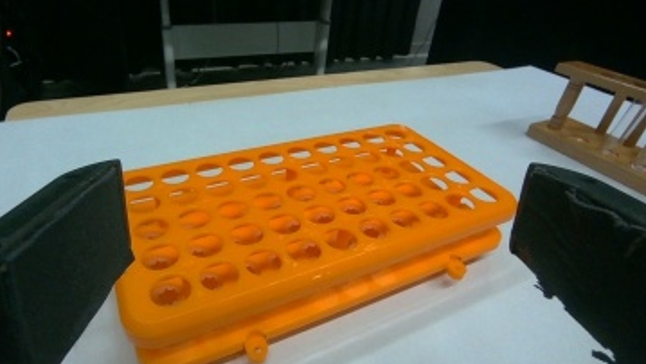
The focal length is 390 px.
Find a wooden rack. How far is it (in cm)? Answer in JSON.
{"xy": [583, 141], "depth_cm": 41.3}
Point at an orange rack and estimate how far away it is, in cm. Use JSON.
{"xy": [287, 229], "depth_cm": 22.6}
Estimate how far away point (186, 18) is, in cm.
190.9
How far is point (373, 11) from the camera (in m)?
2.478
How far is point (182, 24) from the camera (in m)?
1.757
